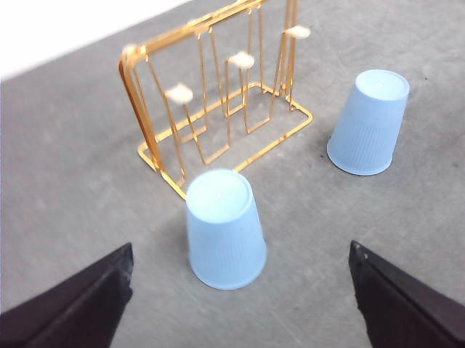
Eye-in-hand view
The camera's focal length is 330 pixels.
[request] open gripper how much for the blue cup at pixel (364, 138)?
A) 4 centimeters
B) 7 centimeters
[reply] B
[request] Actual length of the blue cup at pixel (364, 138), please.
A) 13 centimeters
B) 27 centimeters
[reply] A
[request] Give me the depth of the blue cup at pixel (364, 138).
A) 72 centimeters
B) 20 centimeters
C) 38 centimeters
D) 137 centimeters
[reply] C
